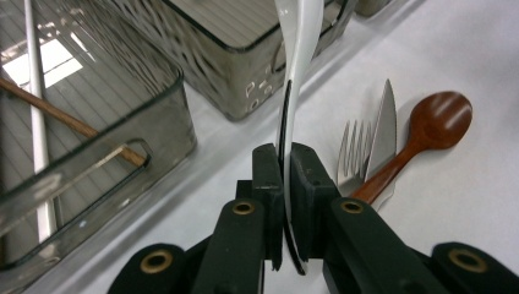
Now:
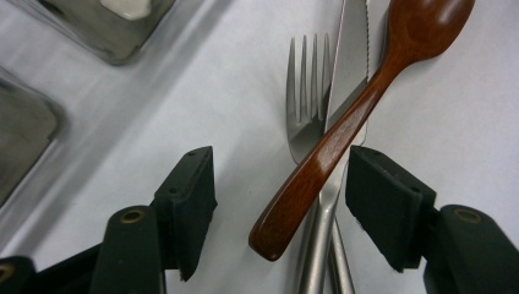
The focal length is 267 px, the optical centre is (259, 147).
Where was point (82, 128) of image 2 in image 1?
[204, 154]
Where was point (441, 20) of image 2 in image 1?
[447, 127]
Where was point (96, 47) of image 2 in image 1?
[230, 108]
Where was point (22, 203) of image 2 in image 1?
[157, 192]
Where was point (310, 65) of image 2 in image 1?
[355, 142]
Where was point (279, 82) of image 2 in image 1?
[334, 149]
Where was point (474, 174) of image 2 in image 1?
[485, 243]
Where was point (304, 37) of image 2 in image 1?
[355, 122]
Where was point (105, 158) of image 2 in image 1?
[214, 175]
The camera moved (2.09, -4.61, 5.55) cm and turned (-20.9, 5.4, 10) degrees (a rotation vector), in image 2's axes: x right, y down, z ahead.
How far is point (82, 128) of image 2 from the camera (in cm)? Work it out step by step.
In image 1: (204, 154)
Lens distortion: small
Without the rotation = (204, 154) rotated by (20.9, -5.4, -10) degrees = (167, 65)
Disparity in x = 167 - 82 = 85 px
Pixels from centre = 167 - 259 = -92 px
Depth = (focal length * move right - pixels from centre * move ahead) / disparity = (267 * 2.09 - (-92) * 5.55) / 85 = (558.03 - (-510.6)) / 85 = 1068.63 / 85 = 12.6 cm
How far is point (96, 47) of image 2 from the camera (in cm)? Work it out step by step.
In image 1: (230, 108)
Lens distortion: small
Without the rotation = (230, 108) rotated by (20.9, -5.4, -10) degrees = (182, 6)
Disparity in x = 182 - 96 = 86 px
Pixels from centre = 182 - 259 = -77 px
Depth = (focal length * move right - pixels from centre * move ahead) / disparity = (267 * 2.09 - (-77) * 5.55) / 86 = (558.03 - (-427.35)) / 86 = 985.38 / 86 = 11.5 cm
